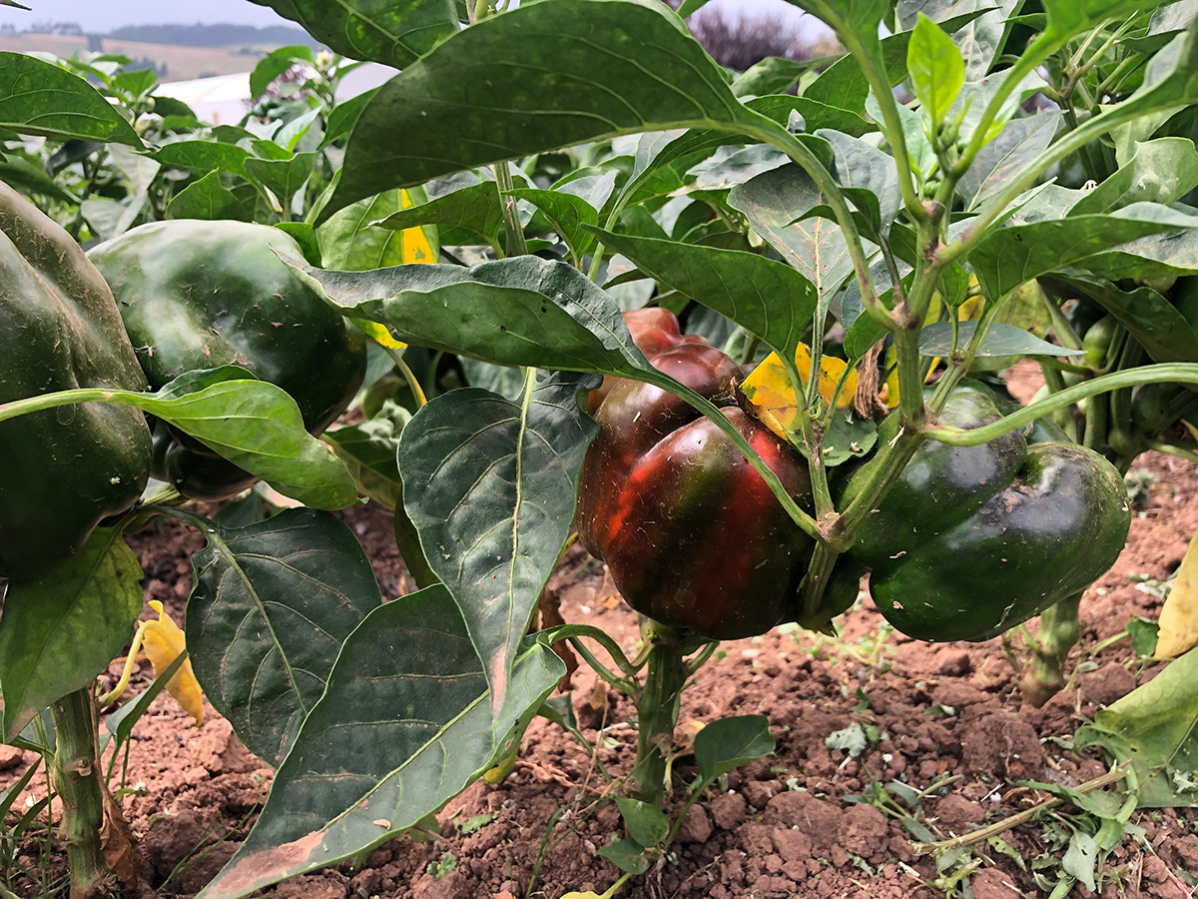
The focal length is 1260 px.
camera depth of the green bell pepper at pixel column 987, row 526:
38.2 cm
range to the large green leaf at pixel column 493, row 311:
31.9 cm
estimated depth of the plant stem at pixel column 658, row 711:
44.6 cm
more distant of pixel column 42, row 357 / pixel column 707, row 560:
Pixel column 707, row 560
spatial distance the large green leaf at pixel column 493, row 311 to the plant stem at pixel column 658, row 711:
18.6 cm
distance camera to pixel column 108, row 617:
36.6 cm
range to pixel column 272, row 642:
36.5 cm
